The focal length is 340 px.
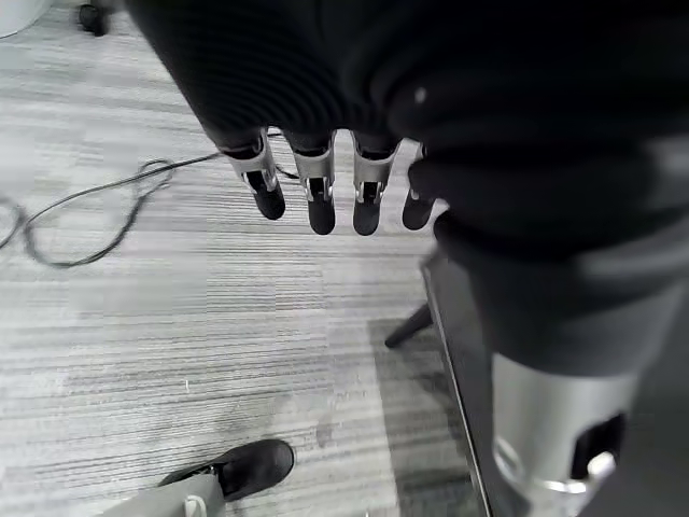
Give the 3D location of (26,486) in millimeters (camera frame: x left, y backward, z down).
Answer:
(414, -408, 259)

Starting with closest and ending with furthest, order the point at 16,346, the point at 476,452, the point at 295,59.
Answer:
the point at 295,59 → the point at 476,452 → the point at 16,346

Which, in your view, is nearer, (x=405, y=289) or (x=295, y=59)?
(x=295, y=59)

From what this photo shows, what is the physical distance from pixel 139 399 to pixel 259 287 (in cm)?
23.6

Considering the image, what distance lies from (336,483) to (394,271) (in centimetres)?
37.3

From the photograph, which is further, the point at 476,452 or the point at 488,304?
the point at 476,452

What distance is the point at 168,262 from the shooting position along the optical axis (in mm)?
557

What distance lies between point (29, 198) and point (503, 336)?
0.760m

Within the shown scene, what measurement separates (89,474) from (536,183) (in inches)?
23.41

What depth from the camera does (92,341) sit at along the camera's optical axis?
1.592 feet

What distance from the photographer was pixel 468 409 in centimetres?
32.4

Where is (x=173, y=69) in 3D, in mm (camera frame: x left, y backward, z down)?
(38, -69, -45)

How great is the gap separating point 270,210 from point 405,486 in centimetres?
50.1

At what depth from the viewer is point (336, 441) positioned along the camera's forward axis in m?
0.510

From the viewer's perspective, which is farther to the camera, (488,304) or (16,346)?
(16,346)

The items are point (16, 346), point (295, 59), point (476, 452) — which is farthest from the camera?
point (16, 346)

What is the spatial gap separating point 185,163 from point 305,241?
0.279 meters

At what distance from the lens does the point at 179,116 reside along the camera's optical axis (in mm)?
683

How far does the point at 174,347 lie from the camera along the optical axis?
50.7 centimetres

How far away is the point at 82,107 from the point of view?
64.0 cm

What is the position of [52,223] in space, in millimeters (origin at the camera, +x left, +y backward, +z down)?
(493, -537, -96)

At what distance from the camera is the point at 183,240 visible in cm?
57.9

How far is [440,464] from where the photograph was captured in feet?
1.735
